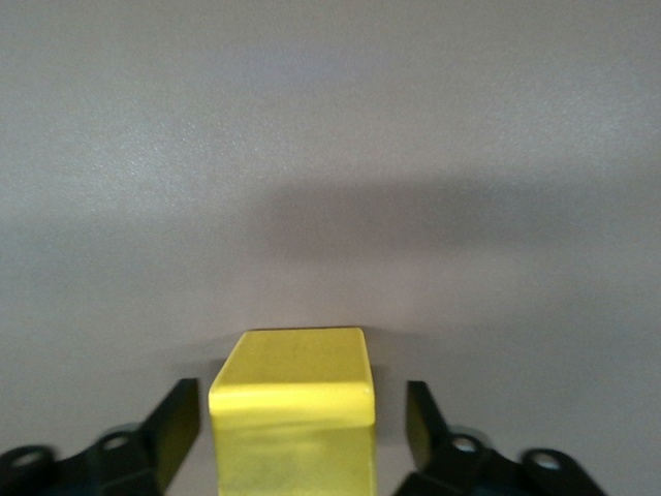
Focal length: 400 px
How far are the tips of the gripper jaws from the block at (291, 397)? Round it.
approx 5cm
